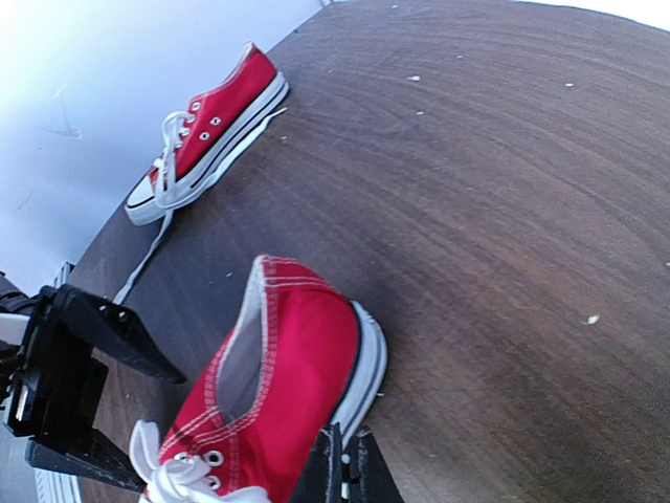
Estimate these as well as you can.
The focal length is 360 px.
1. For this image, is the spot at (328, 46) less than 0.7 meters away from the camera?
a. Yes
b. No
a
2. Can you tell how far the spot at (494, 361) is from the camera?
a. 0.15 meters
b. 0.61 meters
c. 0.08 meters
d. 0.31 meters
a
3. Tell me the depth offset from the spot at (530, 403) to the spot at (148, 83).
a. 0.73 meters
b. 0.18 meters
c. 0.36 meters
c
4. Of the two, the spot at (616, 375) and the spot at (375, 489), which one is farther back?
a. the spot at (375, 489)
b. the spot at (616, 375)
b
5. How much distance separates the camera from the spot at (553, 155)?
a. 0.12 meters
b. 0.19 meters
c. 0.45 meters
d. 0.29 meters
b
